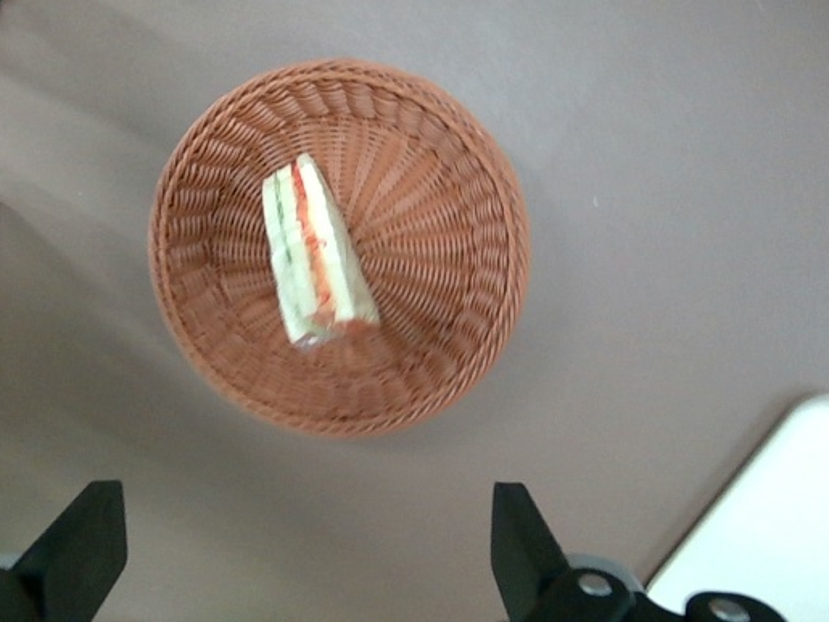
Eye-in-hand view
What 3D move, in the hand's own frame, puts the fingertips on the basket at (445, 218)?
right by 8.3 cm / up by 5.2 cm / forward by 35.4 cm
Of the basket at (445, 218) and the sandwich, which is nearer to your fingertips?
the sandwich
